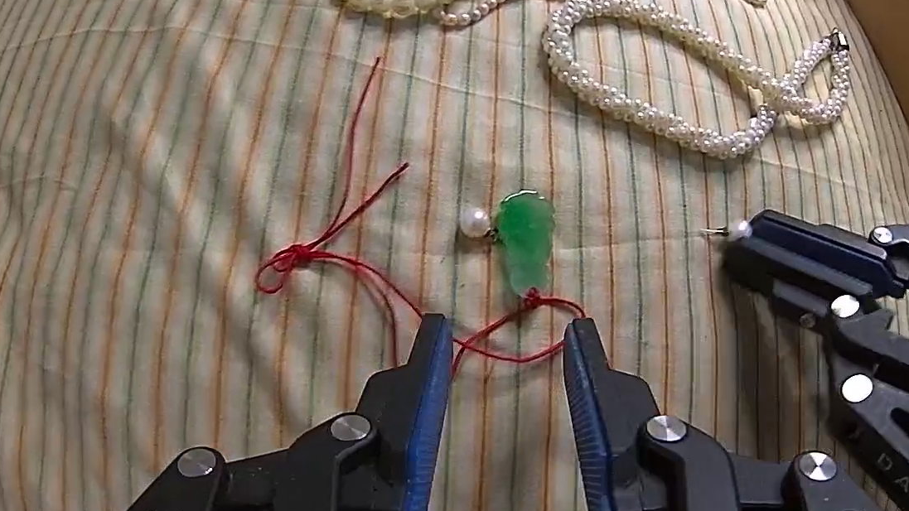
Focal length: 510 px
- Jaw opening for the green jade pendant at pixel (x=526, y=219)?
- 16 millimetres
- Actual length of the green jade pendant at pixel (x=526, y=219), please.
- 30 millimetres
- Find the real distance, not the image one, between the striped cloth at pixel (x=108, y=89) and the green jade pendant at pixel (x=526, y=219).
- 147 millimetres
